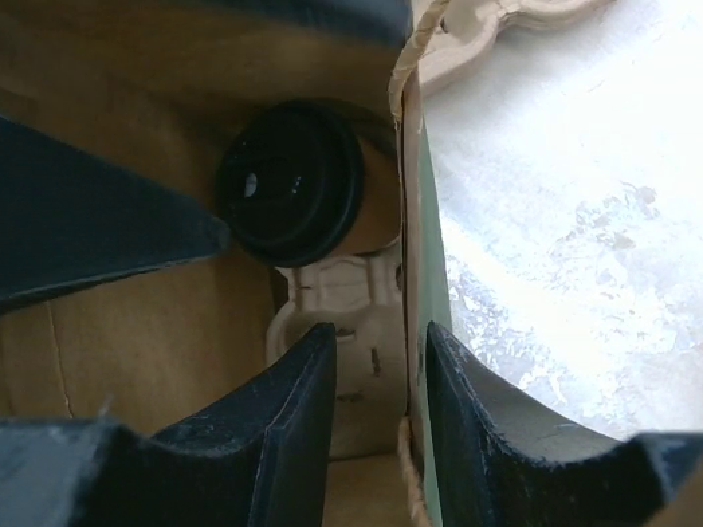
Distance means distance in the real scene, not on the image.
The distance of pixel (462, 56) from pixel (627, 189) is about 15.2 cm.
The vector from pixel (336, 299) to pixel (285, 457) has a length of 26.9 cm.
Pixel (609, 212) lies at a distance from pixel (478, 153) of about 10.2 cm.
Looking at pixel (392, 338) and pixel (285, 457), the one further back is pixel (392, 338).
